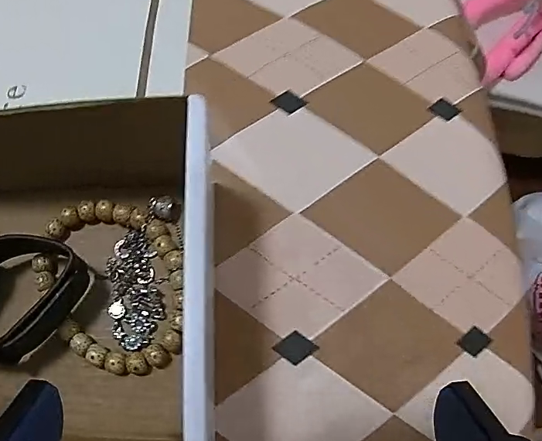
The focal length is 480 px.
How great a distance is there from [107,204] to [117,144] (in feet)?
0.12

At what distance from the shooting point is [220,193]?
0.22 metres

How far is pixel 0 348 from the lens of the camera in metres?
0.17

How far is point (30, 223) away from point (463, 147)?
8.60 inches

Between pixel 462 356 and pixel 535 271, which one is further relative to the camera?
pixel 535 271

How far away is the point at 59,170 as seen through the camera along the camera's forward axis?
0.19 metres

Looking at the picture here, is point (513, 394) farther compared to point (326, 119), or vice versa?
point (326, 119)

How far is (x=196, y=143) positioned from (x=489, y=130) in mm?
172

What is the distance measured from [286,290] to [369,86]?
0.12 m

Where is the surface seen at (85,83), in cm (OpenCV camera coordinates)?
(-9.8, -7.5, 23.6)

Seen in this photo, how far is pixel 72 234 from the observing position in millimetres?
206

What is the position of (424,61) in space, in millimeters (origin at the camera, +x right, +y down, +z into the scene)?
(87, -90, 250)

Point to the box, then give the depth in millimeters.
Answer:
(201,285), 131 millimeters

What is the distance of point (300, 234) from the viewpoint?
21.3 centimetres

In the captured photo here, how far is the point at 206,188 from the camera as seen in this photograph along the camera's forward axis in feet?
0.47

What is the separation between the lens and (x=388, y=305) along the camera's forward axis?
0.20 metres

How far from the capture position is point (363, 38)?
0.832 feet

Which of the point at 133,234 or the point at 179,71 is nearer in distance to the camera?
the point at 133,234
